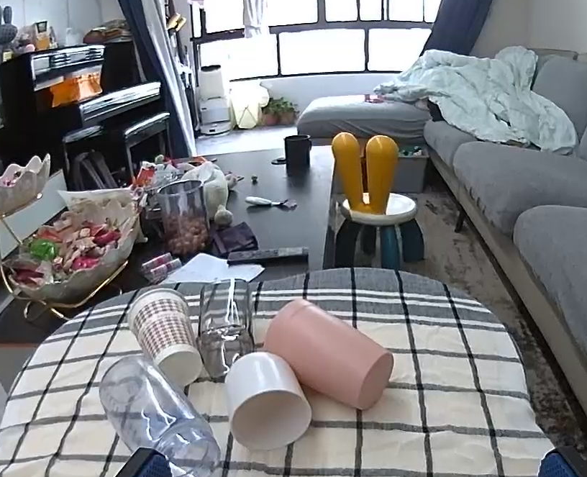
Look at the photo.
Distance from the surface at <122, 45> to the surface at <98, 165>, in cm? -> 131.3
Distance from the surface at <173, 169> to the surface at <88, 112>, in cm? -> 140.7
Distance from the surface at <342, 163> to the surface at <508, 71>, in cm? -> 155.6
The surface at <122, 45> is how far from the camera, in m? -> 3.140
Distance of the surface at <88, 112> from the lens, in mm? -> 2272
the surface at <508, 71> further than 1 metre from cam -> yes
